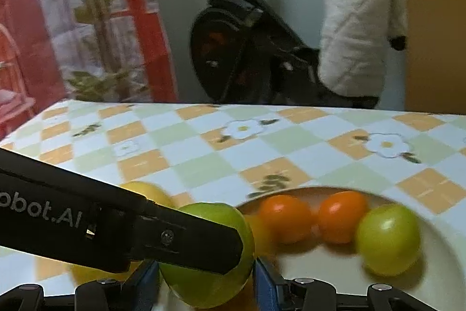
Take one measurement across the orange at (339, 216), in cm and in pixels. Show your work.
Real size: about 4.3 cm
Edges: (326, 242), (353, 190)
Apparent size = sqrt((353 - 326)^2 + (242 - 190)^2) = 59 px
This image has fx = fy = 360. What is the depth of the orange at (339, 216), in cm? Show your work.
Depth = focal length * real size / apparent size = 360 * 4.3 / 59 = 26.2 cm
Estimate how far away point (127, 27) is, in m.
1.070
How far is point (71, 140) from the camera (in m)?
0.515
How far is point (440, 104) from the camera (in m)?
0.501
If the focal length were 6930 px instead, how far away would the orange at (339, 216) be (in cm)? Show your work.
Depth = focal length * real size / apparent size = 6930 * 4.3 / 59 = 505.1 cm
